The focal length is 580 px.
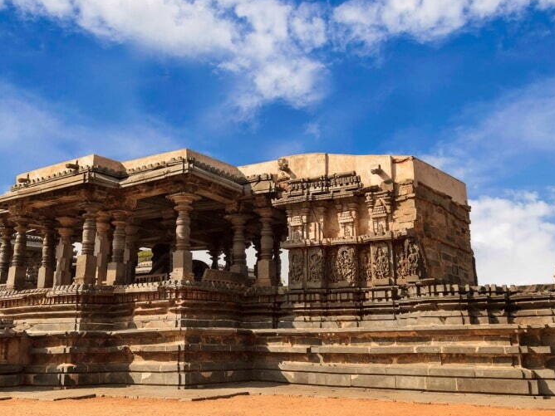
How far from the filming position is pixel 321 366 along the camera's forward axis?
15077mm

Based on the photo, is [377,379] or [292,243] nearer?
[377,379]

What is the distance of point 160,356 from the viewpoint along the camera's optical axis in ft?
51.1

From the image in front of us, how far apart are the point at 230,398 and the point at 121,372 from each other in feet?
14.6

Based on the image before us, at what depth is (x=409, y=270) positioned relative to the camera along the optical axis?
16300 millimetres

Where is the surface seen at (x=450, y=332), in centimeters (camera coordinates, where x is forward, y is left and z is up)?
(1334, -403, -290)

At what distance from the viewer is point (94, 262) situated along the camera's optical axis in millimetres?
18677

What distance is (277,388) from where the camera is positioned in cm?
1456

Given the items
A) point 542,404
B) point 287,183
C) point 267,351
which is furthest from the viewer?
point 287,183

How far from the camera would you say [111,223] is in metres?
22.5

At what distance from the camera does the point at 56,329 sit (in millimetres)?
17020

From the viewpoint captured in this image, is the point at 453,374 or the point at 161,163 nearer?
the point at 453,374

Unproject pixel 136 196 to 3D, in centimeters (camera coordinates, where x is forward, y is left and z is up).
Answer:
(1878, 455, 38)

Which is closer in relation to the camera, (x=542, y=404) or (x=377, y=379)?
(x=542, y=404)

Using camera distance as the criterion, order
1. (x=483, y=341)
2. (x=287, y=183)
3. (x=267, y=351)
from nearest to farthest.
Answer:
(x=483, y=341) < (x=267, y=351) < (x=287, y=183)

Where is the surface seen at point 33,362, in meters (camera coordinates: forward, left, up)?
(16.06, 6.69, -4.24)

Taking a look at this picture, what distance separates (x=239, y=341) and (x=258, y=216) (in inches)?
228

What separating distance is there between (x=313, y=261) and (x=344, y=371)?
4061mm

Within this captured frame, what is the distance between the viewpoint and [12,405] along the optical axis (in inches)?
475

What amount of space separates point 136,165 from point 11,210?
480cm

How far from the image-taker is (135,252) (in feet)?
80.9

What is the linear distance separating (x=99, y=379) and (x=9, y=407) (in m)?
4.15

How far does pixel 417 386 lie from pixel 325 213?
6502mm
